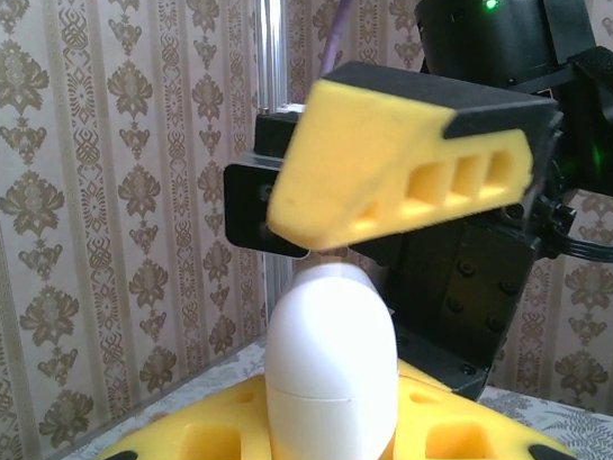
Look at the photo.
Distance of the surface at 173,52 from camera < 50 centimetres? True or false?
False.
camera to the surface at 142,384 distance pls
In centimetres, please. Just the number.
65.0
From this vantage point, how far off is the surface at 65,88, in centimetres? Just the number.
52.5
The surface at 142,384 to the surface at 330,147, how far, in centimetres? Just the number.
66.1
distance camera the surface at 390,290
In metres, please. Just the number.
0.179
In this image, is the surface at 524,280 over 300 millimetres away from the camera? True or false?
False.
